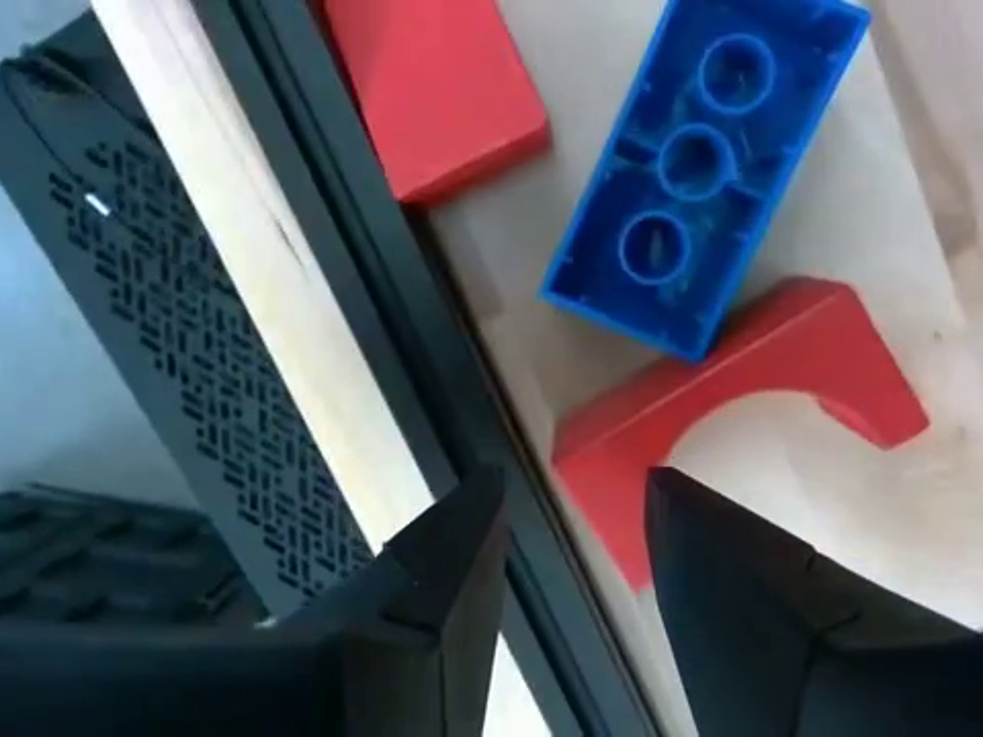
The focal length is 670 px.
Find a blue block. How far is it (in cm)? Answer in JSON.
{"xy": [705, 166], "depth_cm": 11.8}
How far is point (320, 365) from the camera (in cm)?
14.2
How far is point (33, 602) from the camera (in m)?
0.81
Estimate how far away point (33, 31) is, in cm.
97.6
